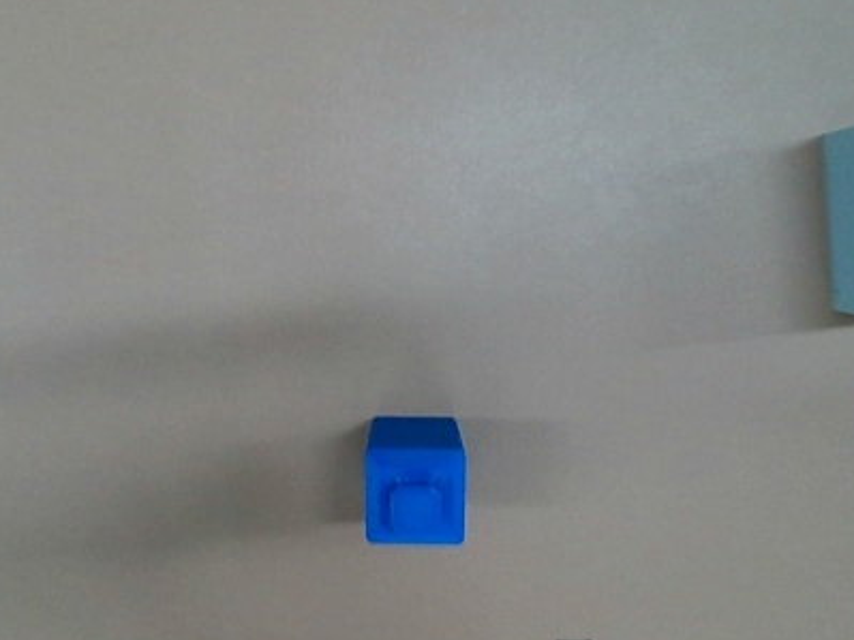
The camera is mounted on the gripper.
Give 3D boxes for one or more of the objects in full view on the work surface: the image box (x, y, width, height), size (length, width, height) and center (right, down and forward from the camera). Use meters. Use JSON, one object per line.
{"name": "blue cube", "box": [366, 417, 101, 129], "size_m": [0.048, 0.044, 0.073], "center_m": [-0.006, 0.074, 0.399]}

